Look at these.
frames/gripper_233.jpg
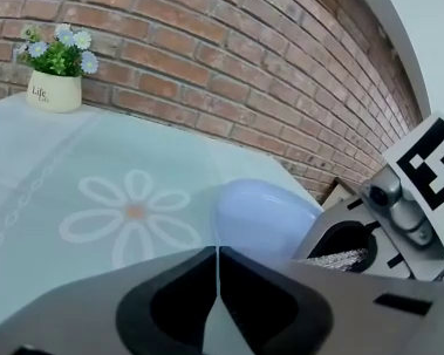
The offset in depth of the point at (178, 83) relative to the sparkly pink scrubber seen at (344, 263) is twenty-eight centimetres.
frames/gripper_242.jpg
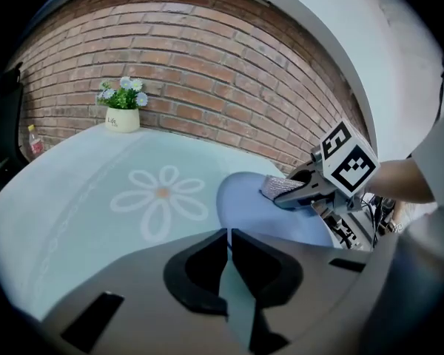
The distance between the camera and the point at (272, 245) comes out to seven centimetres.
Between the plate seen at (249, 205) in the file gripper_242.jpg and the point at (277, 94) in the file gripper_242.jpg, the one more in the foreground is the plate seen at (249, 205) in the file gripper_242.jpg.
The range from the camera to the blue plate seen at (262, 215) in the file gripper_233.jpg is twenty-eight centimetres.
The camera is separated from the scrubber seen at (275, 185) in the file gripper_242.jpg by twenty centimetres.
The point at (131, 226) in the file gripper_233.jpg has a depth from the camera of seventeen centimetres.
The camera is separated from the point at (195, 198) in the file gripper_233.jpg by twenty-five centimetres.
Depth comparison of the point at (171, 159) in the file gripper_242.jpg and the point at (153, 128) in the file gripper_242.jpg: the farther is the point at (153, 128) in the file gripper_242.jpg.
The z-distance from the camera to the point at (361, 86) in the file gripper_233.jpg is fifty-eight centimetres.
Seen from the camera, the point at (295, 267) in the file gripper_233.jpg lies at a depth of seven centimetres.
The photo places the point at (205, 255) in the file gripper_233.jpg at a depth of ten centimetres.
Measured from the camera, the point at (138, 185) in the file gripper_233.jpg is twenty-two centimetres away.
